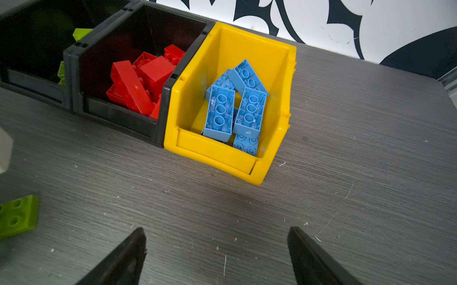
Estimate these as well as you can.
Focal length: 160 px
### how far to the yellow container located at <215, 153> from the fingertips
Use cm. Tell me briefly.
Measured at the fingertips, my distance to the yellow container located at <215, 153> is 9.5 cm.

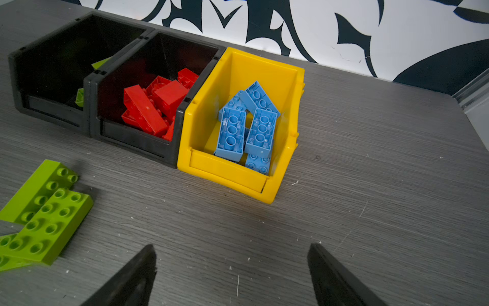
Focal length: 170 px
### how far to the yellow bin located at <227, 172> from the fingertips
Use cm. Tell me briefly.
Measured at the fingertips, my distance to the yellow bin located at <227, 172> is 10.8 cm.

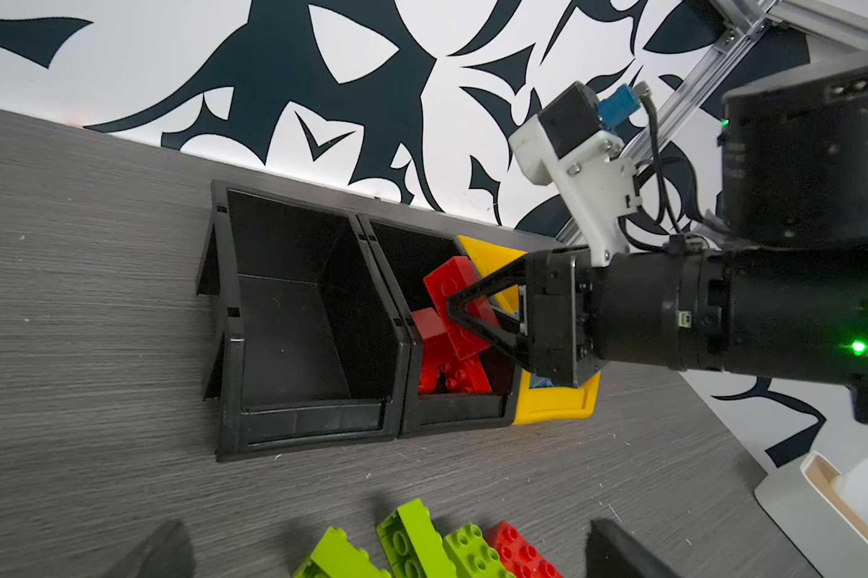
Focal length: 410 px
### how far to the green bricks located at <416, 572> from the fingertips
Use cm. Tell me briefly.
Measured at the fingertips, my distance to the green bricks located at <416, 572> is 18.5 cm.

